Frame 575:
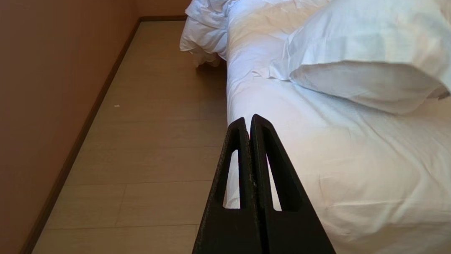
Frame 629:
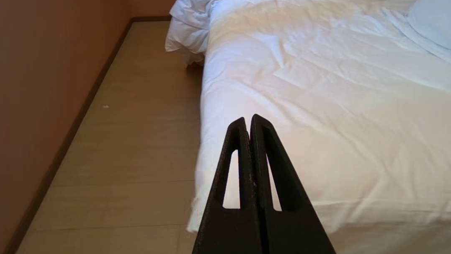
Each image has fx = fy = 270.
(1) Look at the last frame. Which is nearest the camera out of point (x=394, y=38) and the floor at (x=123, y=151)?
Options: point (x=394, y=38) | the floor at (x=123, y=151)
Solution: point (x=394, y=38)
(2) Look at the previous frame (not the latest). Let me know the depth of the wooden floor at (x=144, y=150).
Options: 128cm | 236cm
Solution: 128cm
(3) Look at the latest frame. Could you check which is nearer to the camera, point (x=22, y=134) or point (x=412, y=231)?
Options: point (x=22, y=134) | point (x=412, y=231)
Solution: point (x=412, y=231)
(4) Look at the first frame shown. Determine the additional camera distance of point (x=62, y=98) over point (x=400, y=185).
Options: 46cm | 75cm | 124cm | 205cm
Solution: 75cm
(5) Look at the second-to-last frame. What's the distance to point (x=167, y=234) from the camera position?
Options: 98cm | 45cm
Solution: 98cm
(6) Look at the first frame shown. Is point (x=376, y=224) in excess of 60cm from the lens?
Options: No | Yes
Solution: No
